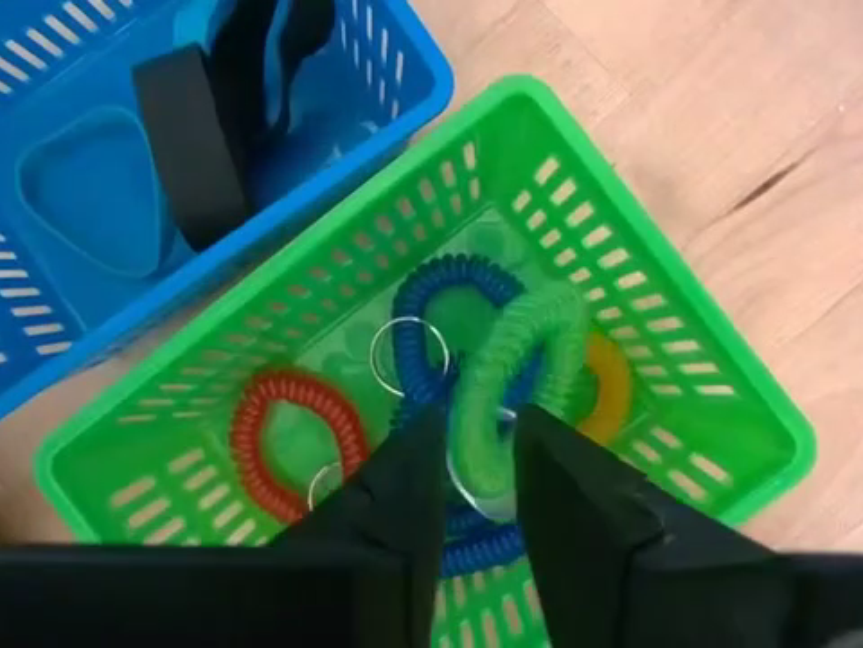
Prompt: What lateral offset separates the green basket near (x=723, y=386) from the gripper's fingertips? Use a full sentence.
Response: The lateral shift required before the jaws line up with the green basket near (x=723, y=386) is 0.064 metres to the right.

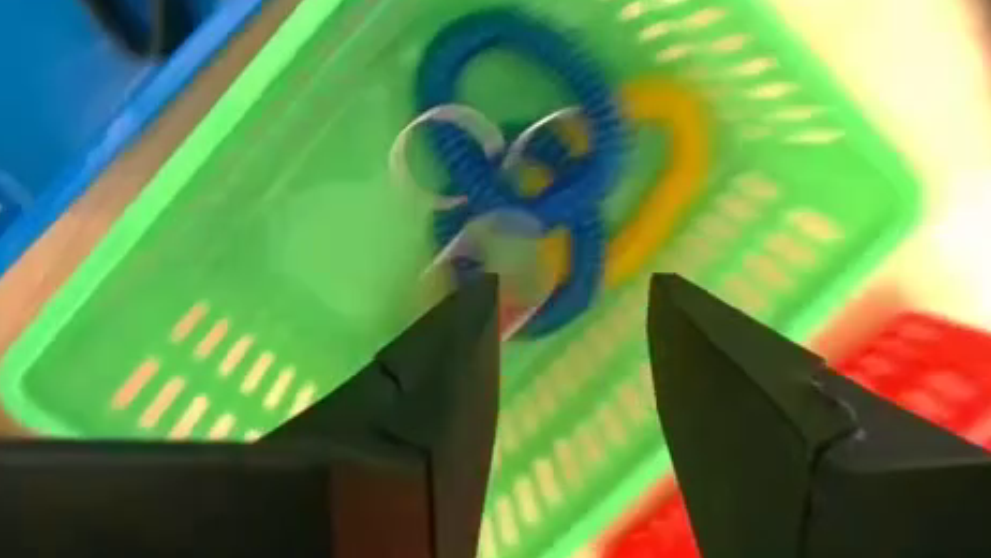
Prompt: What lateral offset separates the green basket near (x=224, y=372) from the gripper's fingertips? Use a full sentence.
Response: The lateral shift required before the jaws line up with the green basket near (x=224, y=372) is 0.080 metres to the left.

